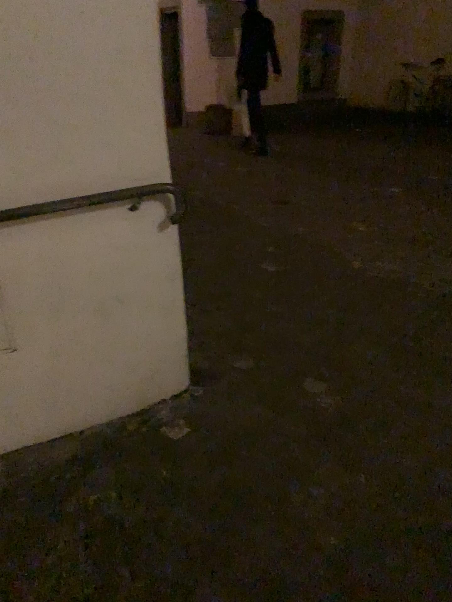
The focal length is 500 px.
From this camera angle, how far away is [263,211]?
171 inches

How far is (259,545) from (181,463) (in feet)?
1.35

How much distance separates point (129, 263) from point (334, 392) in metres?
0.97

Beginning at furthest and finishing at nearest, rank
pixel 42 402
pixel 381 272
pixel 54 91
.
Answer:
pixel 381 272, pixel 42 402, pixel 54 91

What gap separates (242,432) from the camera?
1.84 meters

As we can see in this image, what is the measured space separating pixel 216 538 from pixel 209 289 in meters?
1.64

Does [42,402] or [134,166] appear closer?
[134,166]

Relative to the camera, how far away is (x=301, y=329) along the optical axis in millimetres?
2486

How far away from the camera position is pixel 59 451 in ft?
5.98

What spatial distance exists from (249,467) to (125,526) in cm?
44

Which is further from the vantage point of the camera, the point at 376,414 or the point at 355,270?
the point at 355,270

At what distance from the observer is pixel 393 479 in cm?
161

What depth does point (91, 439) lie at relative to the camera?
187 cm

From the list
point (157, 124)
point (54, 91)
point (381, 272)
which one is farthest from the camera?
point (381, 272)

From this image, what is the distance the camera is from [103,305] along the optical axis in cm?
177

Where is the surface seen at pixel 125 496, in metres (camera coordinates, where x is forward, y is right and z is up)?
(1.63, -0.33, -0.66)

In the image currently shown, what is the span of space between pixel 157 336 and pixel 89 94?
878 mm

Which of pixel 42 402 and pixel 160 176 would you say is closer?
pixel 160 176

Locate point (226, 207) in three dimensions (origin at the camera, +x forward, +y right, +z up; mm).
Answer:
(4492, 9, 788)

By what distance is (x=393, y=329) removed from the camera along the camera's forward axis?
8.12 ft

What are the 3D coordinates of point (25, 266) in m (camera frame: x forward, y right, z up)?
(1.61, -0.64, 0.09)

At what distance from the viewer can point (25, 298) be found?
1.65 metres

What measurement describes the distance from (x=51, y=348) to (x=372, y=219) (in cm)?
312
